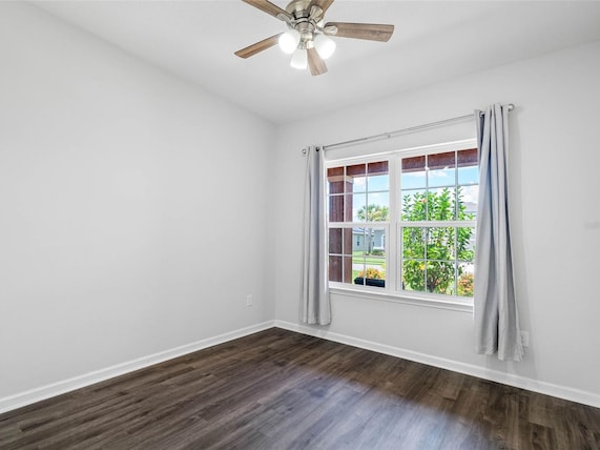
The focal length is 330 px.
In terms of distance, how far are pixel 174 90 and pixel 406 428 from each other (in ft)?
11.0

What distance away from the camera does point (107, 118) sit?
2.59 metres

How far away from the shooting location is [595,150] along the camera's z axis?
251 centimetres

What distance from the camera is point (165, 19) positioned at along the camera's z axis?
229cm

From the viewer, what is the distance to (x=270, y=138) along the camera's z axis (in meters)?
4.30

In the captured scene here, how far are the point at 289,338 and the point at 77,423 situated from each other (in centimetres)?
223

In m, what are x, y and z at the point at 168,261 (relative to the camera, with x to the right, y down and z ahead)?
(-1.25, 0.34, 3.05)

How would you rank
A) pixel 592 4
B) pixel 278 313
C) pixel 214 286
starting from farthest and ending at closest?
pixel 278 313 > pixel 214 286 > pixel 592 4

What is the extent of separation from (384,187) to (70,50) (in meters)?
3.04

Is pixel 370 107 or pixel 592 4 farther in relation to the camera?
pixel 370 107

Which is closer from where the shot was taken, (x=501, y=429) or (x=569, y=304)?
(x=501, y=429)

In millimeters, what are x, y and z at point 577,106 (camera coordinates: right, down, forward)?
(2106, -901, 2582)

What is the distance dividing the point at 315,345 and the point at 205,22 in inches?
125

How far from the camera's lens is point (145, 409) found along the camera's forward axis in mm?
2149

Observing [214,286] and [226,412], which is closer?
[226,412]

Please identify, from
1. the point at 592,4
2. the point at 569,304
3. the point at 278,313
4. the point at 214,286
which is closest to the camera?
the point at 592,4

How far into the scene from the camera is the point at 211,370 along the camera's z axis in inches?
111

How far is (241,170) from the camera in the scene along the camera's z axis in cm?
386

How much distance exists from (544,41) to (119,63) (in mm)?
3351

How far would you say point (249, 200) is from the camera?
3.97 m

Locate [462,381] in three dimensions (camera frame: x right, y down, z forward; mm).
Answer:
(1357, 1305, 2793)

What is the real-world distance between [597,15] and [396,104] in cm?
153

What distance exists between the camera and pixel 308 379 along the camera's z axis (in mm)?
2738
